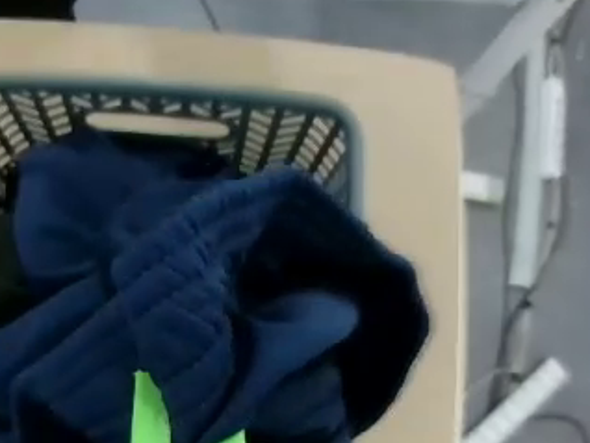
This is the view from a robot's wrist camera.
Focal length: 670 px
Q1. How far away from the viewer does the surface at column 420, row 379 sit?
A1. 453 mm or so.

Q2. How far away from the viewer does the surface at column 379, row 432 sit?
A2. 436 mm or so.

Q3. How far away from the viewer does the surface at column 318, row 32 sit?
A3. 1570 mm or so.

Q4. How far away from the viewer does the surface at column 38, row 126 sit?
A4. 384 mm or so.

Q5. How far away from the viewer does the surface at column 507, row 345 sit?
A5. 1432 mm or so.

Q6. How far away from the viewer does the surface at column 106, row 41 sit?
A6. 490 mm or so.

